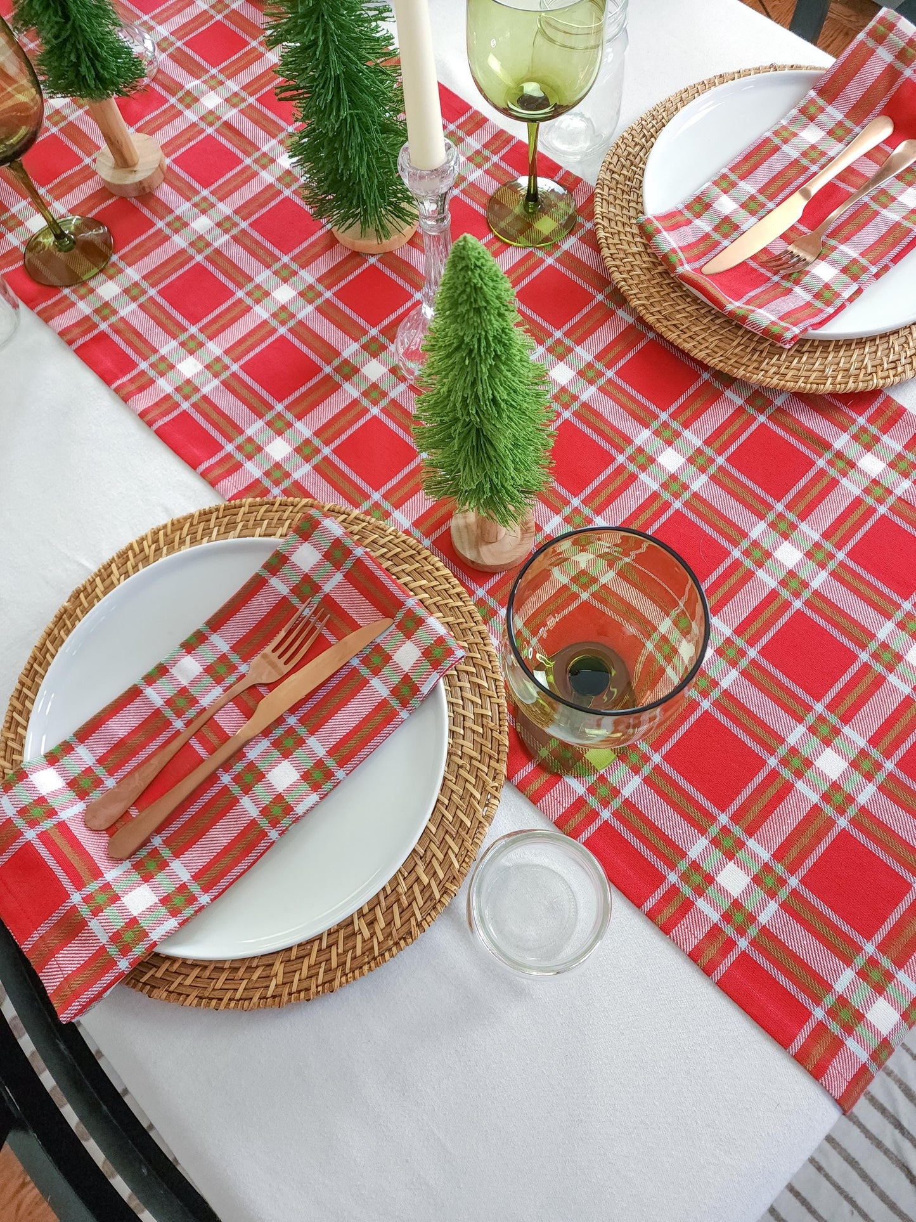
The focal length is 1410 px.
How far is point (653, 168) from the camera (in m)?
1.040
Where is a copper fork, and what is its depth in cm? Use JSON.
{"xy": [254, 676], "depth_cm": 86.8}
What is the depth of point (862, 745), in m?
0.887
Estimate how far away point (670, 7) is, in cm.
116.6
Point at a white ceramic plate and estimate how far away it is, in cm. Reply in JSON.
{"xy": [308, 847], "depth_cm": 83.4}
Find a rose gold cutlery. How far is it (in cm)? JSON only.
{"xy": [246, 735], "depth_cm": 85.0}
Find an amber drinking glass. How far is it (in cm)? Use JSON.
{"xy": [599, 644], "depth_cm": 87.5}
